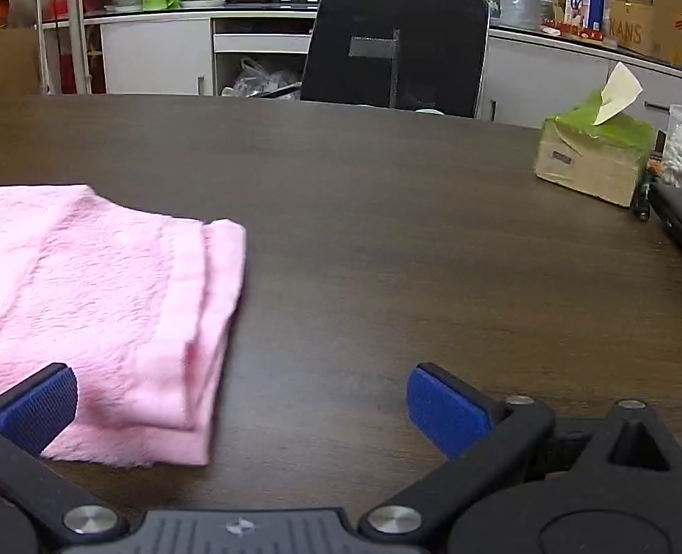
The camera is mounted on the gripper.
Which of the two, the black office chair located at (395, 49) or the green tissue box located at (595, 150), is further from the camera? The black office chair is farther.
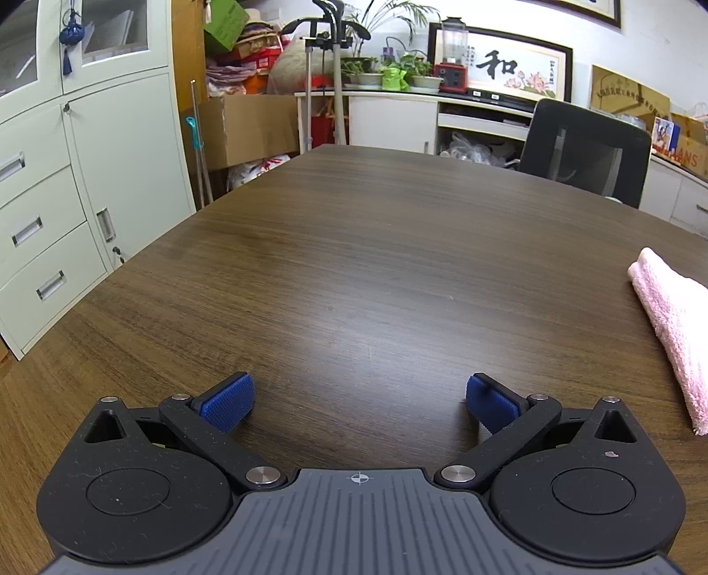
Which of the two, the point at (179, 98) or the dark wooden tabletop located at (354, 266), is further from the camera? The point at (179, 98) is farther.
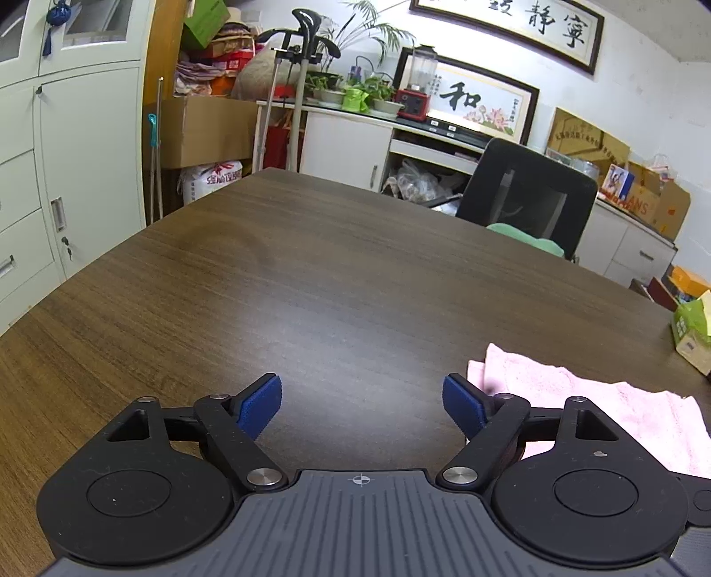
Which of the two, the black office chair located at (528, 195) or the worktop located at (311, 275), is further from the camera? The black office chair is farther.
